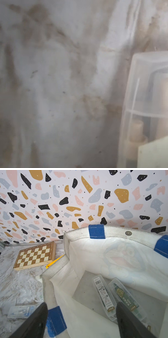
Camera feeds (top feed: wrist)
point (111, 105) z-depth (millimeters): 86
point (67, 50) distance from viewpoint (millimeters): 87
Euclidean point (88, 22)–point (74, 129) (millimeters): 45
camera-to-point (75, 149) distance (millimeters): 94
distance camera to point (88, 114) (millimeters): 90
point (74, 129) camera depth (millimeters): 93
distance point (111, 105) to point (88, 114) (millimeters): 11
